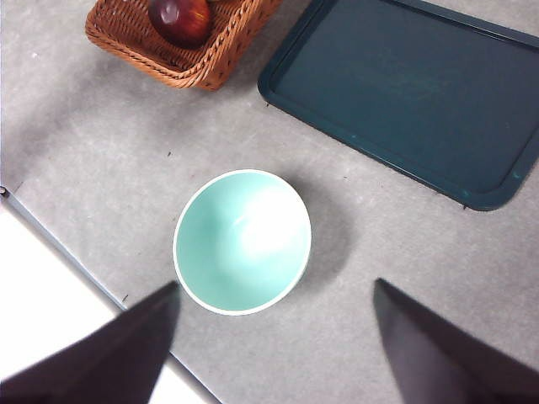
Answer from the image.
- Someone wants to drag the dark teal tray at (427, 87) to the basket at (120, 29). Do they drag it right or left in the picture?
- Left.
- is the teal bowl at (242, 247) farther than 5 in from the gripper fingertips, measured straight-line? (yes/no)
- Yes.
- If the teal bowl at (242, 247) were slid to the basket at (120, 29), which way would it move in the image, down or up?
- Up.
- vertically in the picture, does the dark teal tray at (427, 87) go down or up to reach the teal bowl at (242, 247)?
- Down.
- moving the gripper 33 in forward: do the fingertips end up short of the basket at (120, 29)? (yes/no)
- No.
